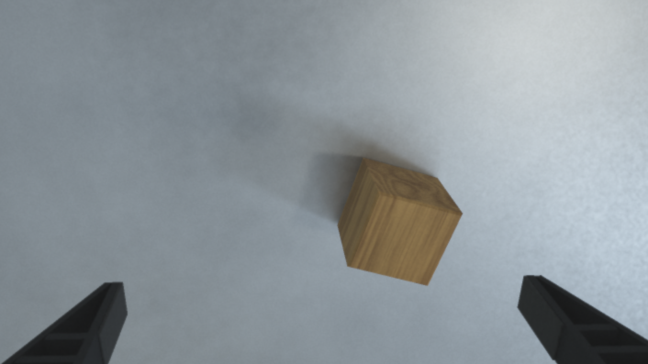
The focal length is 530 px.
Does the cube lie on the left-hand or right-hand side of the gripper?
right

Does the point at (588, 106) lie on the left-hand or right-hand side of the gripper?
right

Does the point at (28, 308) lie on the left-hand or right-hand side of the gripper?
left

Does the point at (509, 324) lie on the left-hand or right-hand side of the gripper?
right

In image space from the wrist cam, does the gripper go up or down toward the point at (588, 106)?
up

